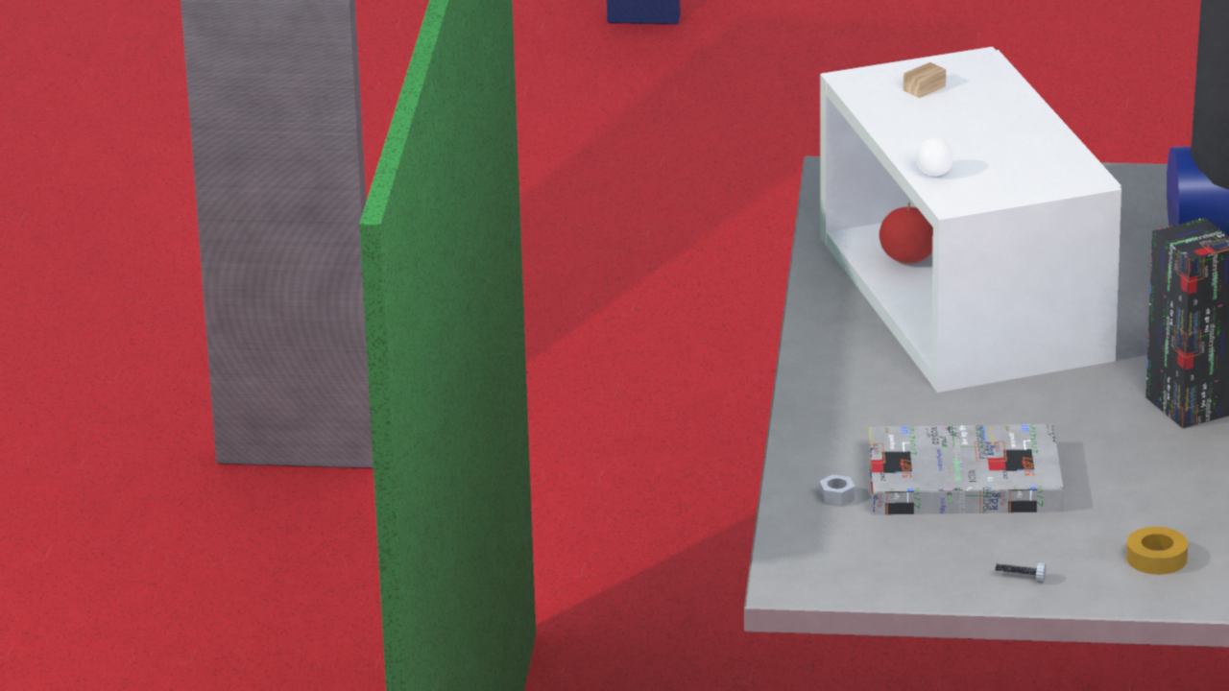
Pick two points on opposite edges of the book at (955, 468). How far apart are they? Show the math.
Actual span ≈ 19.2 cm
Opposite edges: (870, 470), (1059, 467)
Apparent span = sqrt((1059 - 870)^2 + (470 - 467)^2) = 189 px
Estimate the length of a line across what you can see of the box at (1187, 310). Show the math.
Actual span ≈ 21.5 cm
Opposite edges: (1187, 222), (1187, 426)
Apparent span = 426 - 222 = 204 px
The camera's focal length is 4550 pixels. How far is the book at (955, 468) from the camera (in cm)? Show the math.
Distance = focal length * actual span / apparent span = 4550 * 19.2 / 189 = 462.2 cm
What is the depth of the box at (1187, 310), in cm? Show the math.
Distance = focal length * actual span / apparent span = 4550 * 21.5 / 204 = 479.5 cm
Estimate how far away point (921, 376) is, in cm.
484.6
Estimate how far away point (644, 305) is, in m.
6.423
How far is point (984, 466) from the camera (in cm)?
462.6
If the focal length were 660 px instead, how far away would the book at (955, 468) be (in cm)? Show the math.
Distance = focal length * actual span / apparent span = 660 * 19.2 / 189 = 67.0 cm
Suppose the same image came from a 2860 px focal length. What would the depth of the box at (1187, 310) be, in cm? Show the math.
Distance = focal length * actual span / apparent span = 2860 * 21.5 / 204 = 301.4 cm
